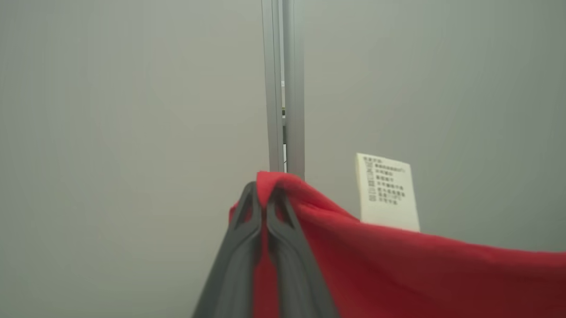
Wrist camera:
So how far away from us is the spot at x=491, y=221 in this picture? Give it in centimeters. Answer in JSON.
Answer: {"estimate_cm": 74}
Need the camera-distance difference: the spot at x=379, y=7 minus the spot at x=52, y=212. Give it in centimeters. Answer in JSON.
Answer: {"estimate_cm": 13}
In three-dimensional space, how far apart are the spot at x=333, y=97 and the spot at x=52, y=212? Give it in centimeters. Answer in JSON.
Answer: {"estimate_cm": 56}
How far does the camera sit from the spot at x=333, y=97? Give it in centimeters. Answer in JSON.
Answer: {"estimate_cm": 54}
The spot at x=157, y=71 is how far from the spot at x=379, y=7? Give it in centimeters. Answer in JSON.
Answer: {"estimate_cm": 44}
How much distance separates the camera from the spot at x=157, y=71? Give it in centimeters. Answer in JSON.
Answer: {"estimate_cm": 43}
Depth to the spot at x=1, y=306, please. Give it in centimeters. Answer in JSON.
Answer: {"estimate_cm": 39}
